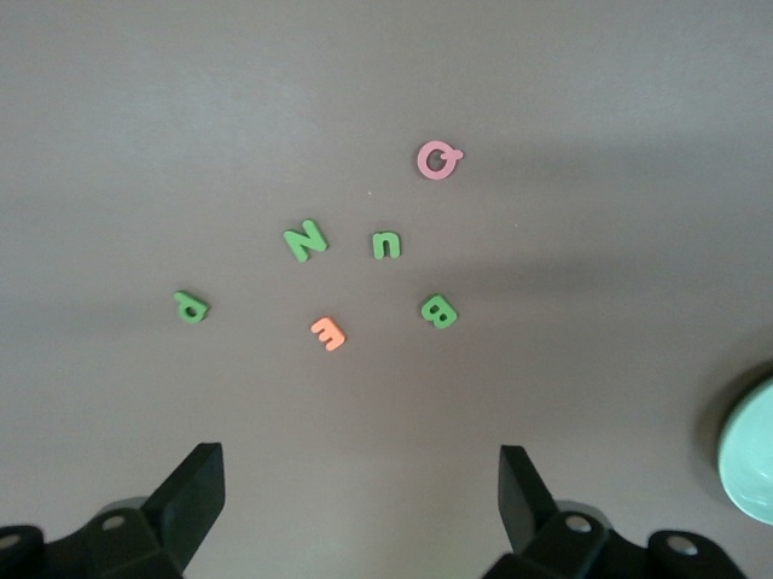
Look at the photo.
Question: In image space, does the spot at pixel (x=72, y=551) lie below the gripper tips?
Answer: Yes.

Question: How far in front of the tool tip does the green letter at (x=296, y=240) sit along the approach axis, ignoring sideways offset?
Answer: About 27.2cm, forward only.

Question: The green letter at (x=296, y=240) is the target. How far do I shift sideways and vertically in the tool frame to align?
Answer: Move 7.6cm to the left and 8.8cm up.

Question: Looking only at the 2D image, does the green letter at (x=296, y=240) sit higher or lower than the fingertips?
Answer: In the 2D image, the green letter at (x=296, y=240) appears higher than the fingertips.

